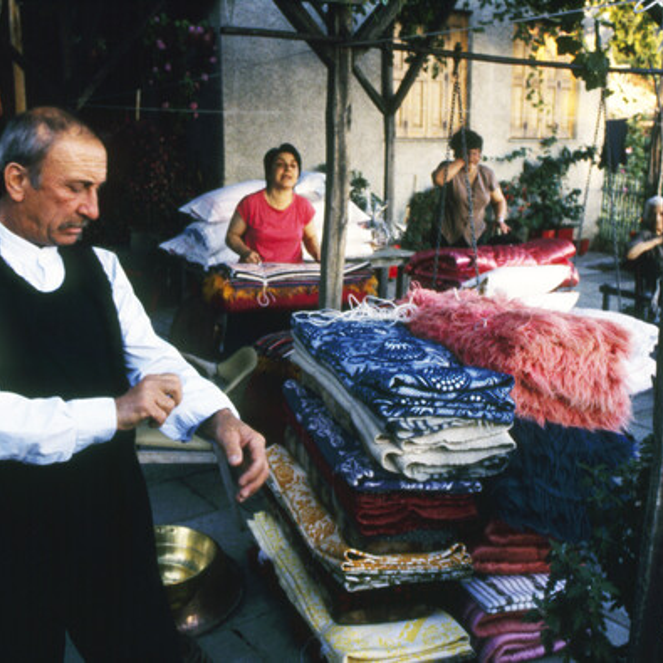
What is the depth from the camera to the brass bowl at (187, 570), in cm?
305.9
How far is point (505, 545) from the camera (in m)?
2.49
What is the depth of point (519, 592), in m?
2.45
